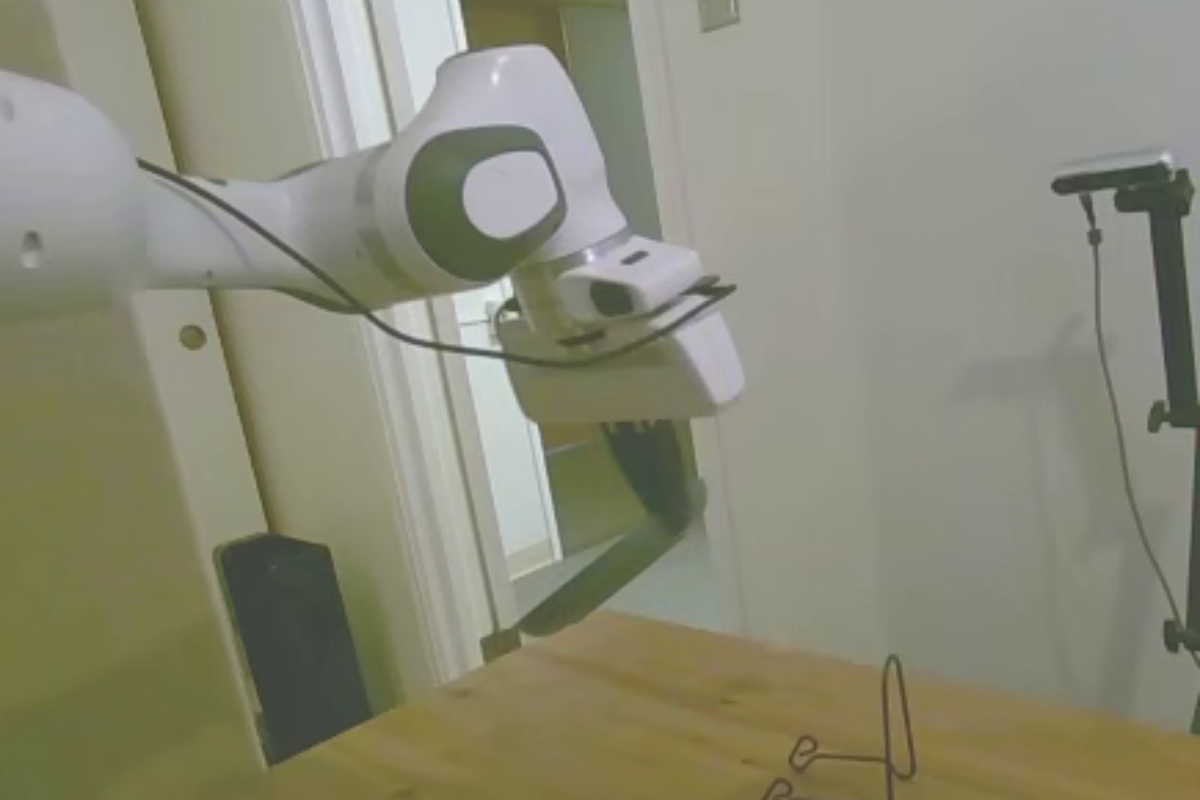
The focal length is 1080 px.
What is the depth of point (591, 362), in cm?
76.4
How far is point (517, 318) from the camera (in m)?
0.806
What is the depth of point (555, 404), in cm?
81.2
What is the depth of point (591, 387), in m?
0.777
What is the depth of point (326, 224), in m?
0.646
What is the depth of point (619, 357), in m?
0.746
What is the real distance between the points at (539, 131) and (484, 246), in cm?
9.6
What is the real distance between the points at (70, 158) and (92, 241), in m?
0.033
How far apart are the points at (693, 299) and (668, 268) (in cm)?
2.6
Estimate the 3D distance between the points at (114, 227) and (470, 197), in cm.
19.1
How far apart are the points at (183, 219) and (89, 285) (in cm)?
14.2
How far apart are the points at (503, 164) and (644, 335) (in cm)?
14.4
